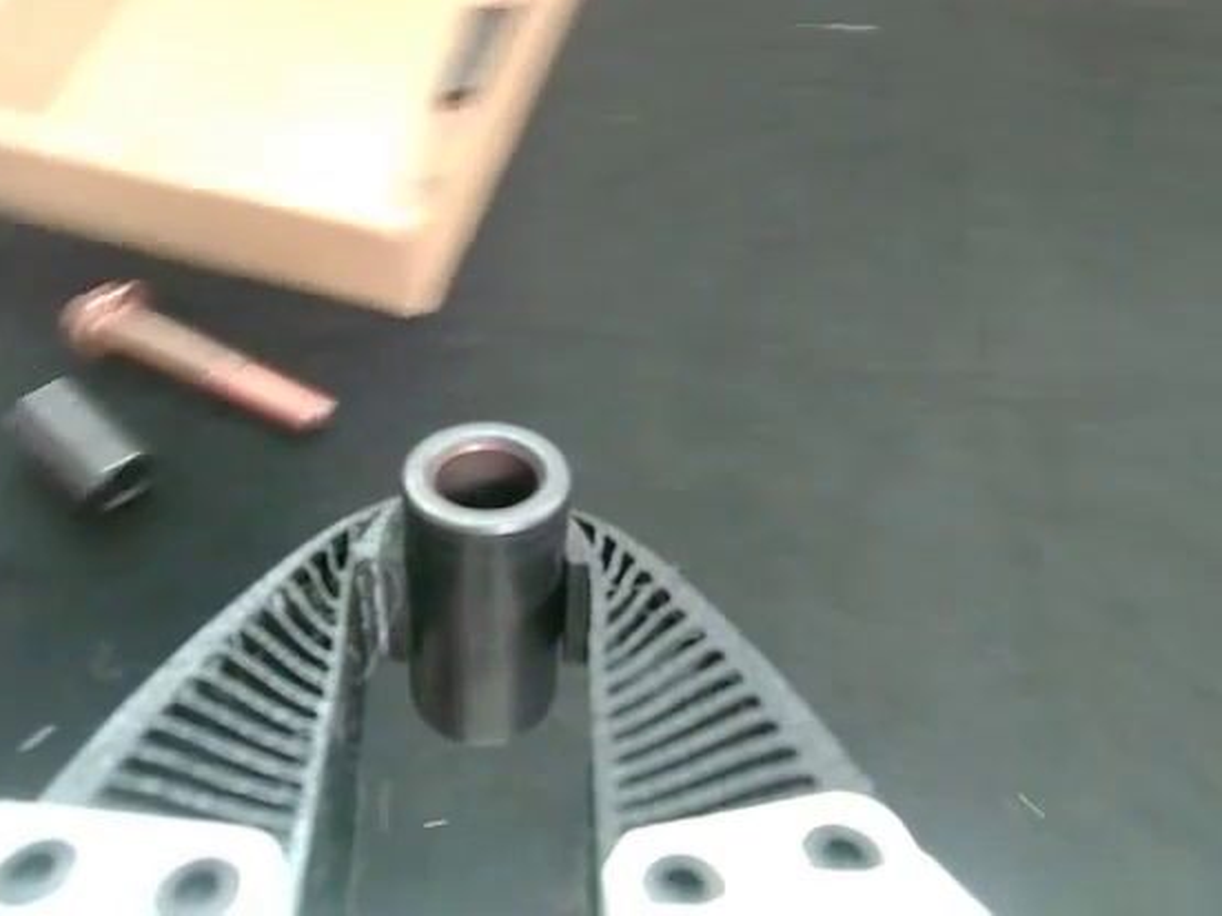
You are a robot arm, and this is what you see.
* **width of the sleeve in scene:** 2 cm
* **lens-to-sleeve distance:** 11 cm
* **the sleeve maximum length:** 4 cm
